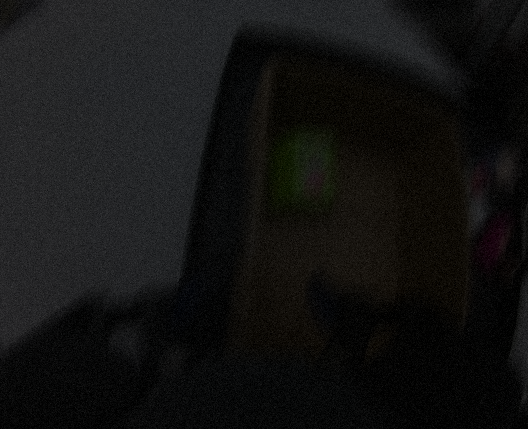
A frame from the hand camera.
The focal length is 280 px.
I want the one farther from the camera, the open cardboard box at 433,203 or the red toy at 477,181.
My answer is the red toy.

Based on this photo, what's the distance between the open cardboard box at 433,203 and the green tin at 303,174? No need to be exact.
roughly 0.11 m

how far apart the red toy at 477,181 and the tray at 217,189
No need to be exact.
About 0.29 m apart.

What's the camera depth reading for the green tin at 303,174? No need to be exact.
I'd estimate 0.19 m.

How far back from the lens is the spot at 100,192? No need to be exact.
Maybe 0.23 m.

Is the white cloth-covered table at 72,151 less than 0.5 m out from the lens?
Yes

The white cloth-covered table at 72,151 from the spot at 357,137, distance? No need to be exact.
My estimate is 0.29 m.

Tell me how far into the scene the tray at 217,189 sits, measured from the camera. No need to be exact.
Around 0.24 m.

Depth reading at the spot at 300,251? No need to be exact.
I'd say 0.23 m.

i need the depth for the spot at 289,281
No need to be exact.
About 0.22 m from the camera.

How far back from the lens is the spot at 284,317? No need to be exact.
The camera is 0.22 m from the spot at 284,317.

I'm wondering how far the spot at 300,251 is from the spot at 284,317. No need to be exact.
Looks like 0.06 m.

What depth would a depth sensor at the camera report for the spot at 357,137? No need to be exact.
Approximately 0.23 m.

